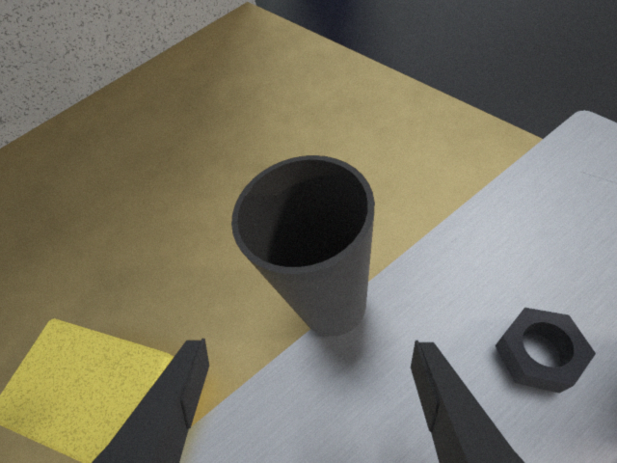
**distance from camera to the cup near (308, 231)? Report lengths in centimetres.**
23.1

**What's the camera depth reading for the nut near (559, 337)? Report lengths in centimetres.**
21.4

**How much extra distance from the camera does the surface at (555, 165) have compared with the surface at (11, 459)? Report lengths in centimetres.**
4.7

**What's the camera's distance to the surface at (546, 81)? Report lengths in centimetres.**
131.7

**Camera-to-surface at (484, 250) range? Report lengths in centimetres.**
26.4

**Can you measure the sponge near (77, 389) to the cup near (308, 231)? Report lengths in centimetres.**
16.5

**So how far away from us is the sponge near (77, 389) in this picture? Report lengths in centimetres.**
22.1

